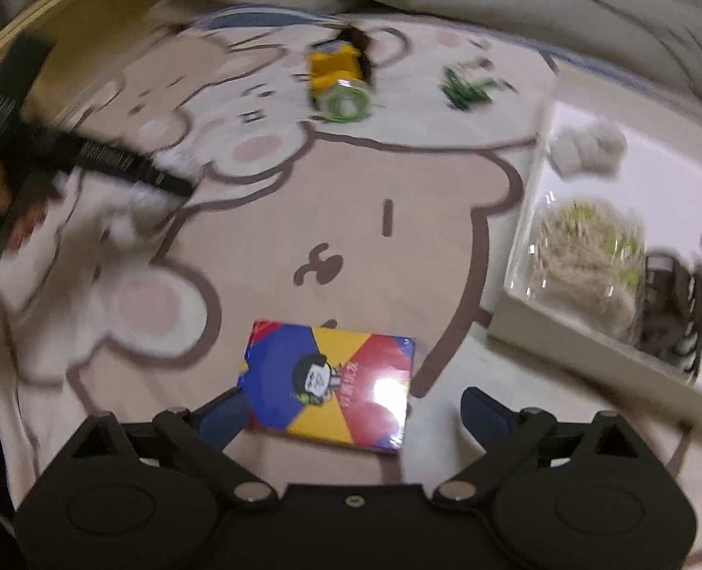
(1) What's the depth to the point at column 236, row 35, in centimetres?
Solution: Approx. 48.6 centimetres
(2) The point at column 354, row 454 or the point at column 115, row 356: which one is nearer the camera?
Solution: The point at column 354, row 454
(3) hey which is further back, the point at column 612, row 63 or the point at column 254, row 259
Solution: The point at column 612, row 63
